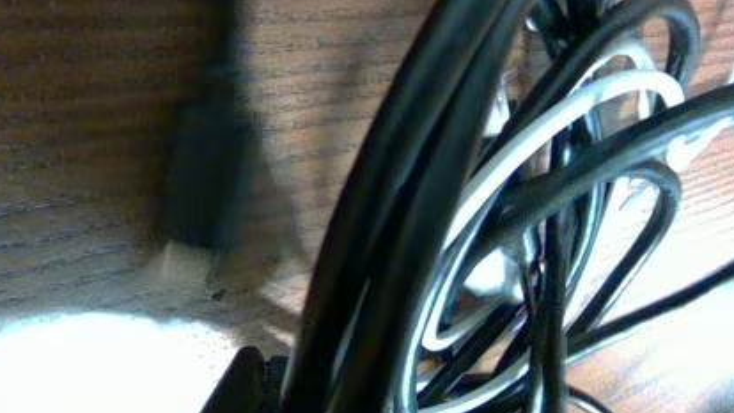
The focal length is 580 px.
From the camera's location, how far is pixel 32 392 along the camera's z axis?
8.4 centimetres

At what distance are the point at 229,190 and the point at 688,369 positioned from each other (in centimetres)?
30.1

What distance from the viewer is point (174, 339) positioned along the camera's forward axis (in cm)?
9.6

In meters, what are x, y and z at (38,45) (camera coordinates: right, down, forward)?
(-0.038, -0.018, 0.061)

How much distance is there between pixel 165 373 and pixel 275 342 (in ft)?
0.073

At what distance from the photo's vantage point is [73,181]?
71 mm

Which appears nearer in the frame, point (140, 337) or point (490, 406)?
point (140, 337)

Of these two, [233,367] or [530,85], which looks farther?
[530,85]

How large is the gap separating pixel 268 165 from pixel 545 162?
0.052 meters

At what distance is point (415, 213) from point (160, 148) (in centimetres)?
3.6

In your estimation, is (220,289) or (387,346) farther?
(220,289)

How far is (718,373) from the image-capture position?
0.357m

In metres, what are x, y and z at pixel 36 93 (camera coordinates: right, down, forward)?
(-0.039, -0.013, 0.063)

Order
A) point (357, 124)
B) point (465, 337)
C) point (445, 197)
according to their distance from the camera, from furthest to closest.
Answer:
point (465, 337) > point (357, 124) > point (445, 197)

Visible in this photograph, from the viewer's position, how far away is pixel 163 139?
7.6 cm

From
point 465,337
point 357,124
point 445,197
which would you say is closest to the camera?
point 445,197

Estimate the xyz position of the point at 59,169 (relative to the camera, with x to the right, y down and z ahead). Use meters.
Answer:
(-0.039, -0.005, 0.069)

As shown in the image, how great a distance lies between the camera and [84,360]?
8.7 centimetres

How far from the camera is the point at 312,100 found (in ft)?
0.289

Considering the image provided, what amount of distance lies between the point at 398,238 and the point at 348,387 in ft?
0.067

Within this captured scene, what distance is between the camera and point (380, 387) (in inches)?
3.01

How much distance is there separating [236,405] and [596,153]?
0.250 ft

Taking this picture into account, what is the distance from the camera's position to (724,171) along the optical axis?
205 millimetres
